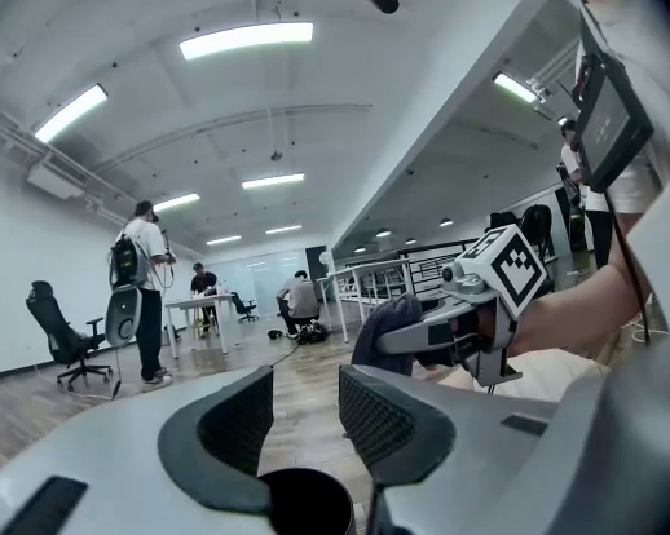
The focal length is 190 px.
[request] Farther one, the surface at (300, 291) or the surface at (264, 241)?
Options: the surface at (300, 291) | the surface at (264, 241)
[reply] the surface at (264, 241)
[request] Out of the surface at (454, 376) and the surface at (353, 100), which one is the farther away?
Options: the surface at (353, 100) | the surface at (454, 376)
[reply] the surface at (353, 100)
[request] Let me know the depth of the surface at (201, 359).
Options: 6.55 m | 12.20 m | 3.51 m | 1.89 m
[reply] 1.89 m
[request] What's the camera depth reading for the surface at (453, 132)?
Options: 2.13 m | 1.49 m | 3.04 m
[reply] 3.04 m
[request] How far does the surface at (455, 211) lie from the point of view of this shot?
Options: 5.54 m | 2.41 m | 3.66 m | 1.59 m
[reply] 5.54 m
